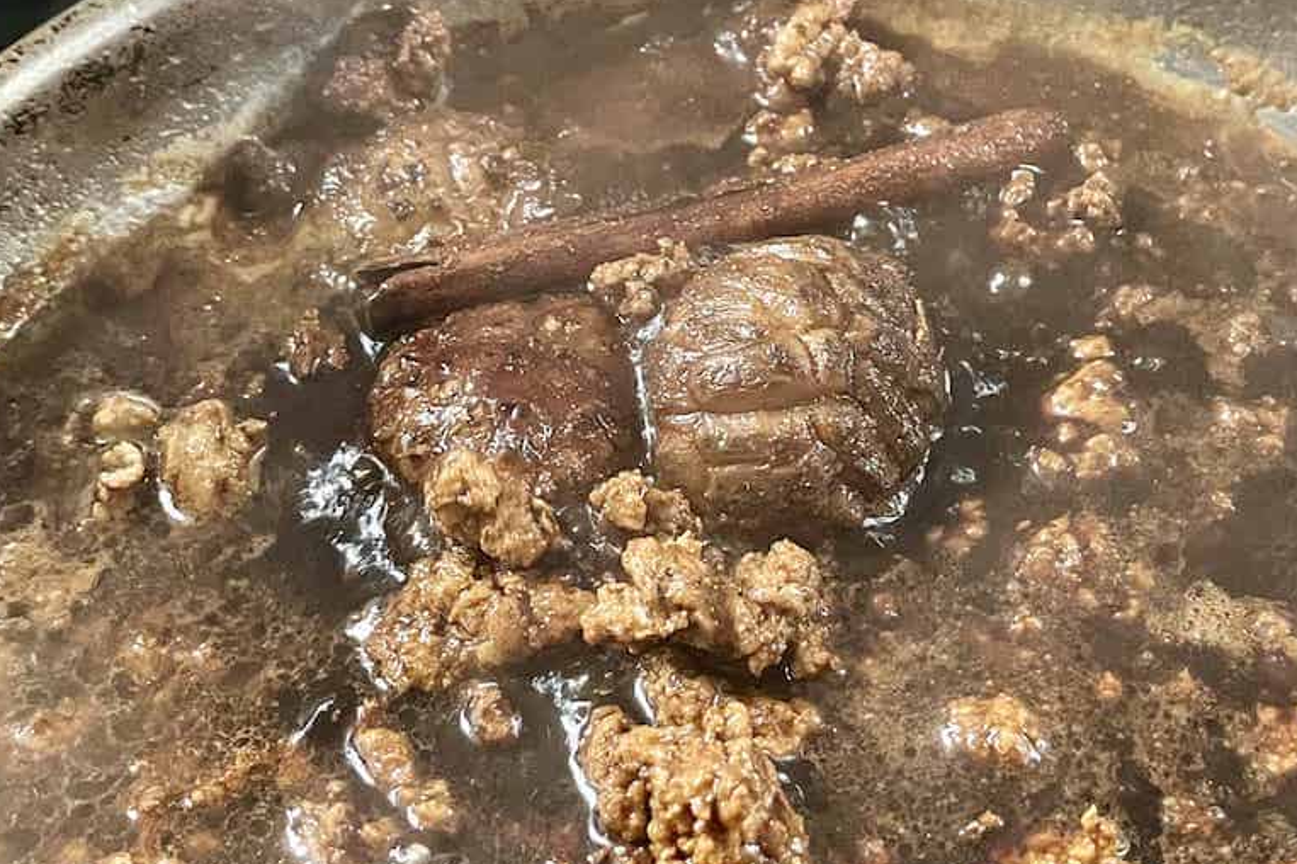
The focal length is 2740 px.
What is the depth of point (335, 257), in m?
0.32
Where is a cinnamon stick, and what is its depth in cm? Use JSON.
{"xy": [707, 216], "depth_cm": 32.2}
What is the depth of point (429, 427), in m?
0.29
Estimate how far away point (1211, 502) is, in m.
0.30
